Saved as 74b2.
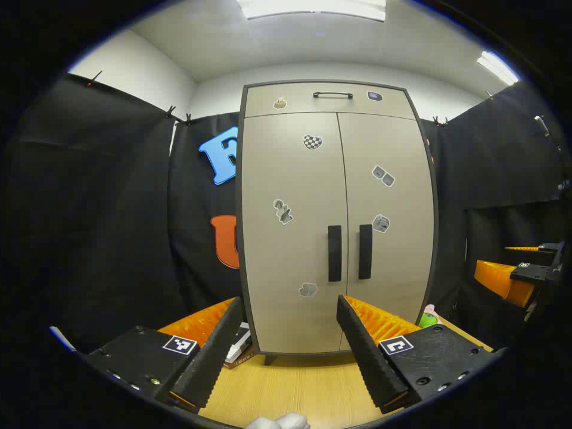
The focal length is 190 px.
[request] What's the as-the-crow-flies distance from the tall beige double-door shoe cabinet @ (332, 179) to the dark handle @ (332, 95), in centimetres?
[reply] approximately 28.0 cm
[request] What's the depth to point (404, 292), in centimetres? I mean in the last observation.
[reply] approximately 38.2 cm
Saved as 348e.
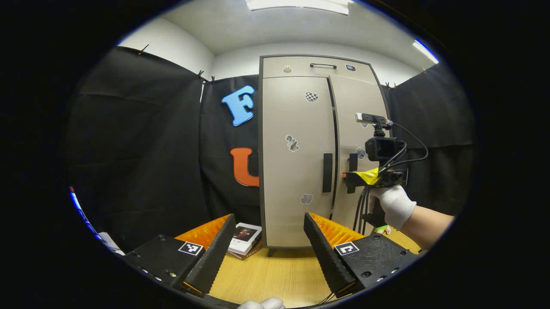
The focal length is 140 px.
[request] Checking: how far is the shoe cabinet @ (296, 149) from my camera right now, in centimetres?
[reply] approximately 41.1 cm
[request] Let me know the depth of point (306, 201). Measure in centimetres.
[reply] approximately 41.5 cm
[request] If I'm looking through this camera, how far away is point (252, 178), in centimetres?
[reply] approximately 72.2 cm
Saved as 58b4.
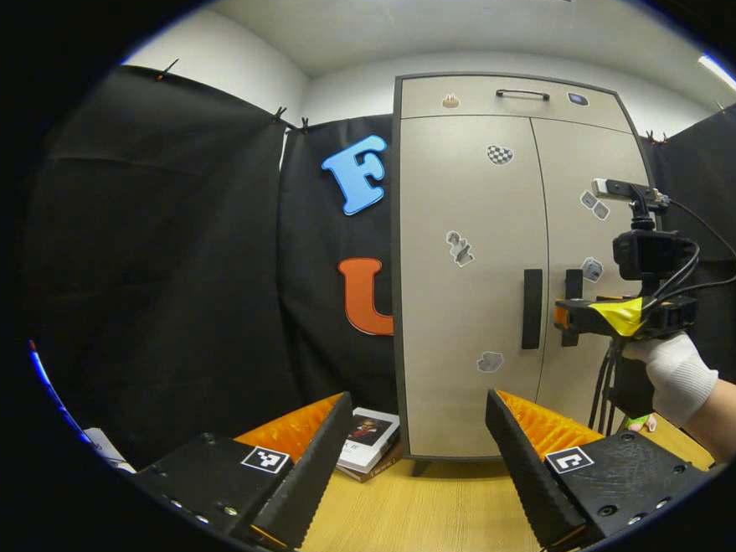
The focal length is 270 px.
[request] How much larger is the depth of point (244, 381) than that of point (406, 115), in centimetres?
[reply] approximately 35.5 cm
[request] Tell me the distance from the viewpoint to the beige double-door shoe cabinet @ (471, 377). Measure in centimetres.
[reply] approximately 38.8 cm
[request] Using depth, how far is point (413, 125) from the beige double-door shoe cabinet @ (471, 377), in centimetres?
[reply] approximately 51.0 cm
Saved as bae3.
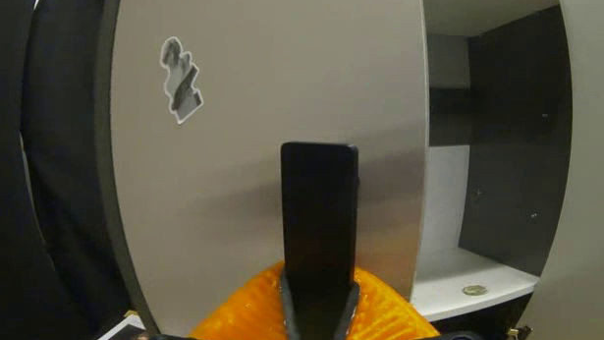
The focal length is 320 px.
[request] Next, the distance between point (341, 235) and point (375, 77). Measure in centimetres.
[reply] approximately 10.7 cm
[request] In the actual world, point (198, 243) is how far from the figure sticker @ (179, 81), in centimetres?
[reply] approximately 13.0 cm
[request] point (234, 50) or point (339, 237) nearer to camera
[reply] point (339, 237)
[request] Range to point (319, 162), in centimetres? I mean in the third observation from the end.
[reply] approximately 40.6 cm
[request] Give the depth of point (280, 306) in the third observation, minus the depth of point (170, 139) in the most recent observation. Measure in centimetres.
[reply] 62.4 cm
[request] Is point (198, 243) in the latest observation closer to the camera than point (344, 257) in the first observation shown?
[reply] yes
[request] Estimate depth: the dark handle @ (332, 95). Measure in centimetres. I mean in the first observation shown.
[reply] approximately 40.6 cm
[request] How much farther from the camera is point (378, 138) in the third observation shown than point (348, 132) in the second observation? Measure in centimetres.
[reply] 34.2 cm
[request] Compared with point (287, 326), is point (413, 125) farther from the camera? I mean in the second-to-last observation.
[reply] no
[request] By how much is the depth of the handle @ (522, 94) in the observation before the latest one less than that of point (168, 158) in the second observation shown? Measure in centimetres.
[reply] 29.8 cm
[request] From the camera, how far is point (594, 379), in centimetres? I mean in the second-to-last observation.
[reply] approximately 31.0 cm
